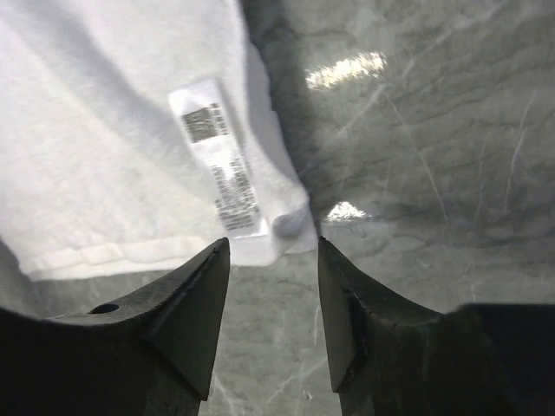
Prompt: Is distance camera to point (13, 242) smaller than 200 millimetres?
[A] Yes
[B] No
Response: B

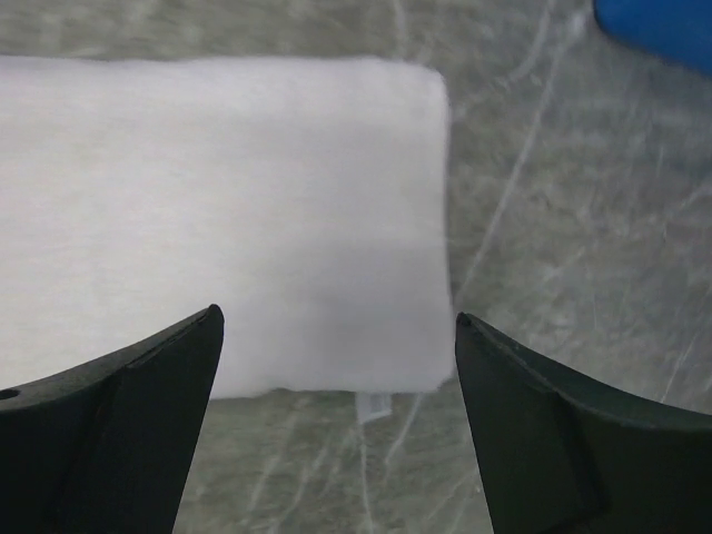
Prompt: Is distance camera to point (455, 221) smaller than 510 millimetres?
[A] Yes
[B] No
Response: A

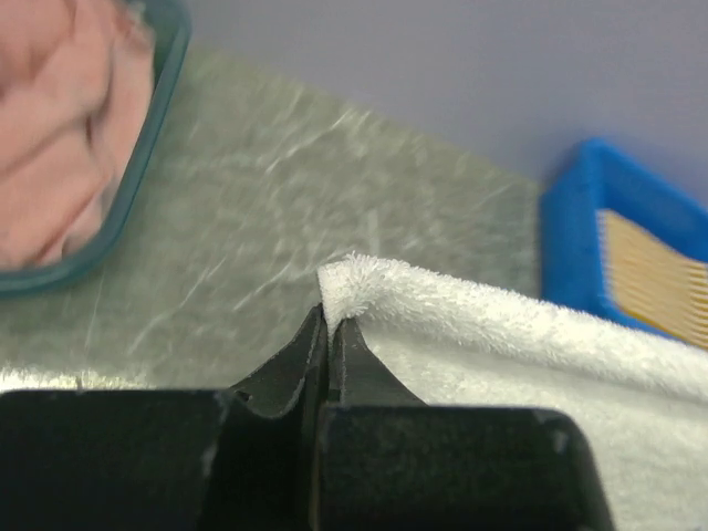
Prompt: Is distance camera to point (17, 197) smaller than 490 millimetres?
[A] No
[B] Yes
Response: B

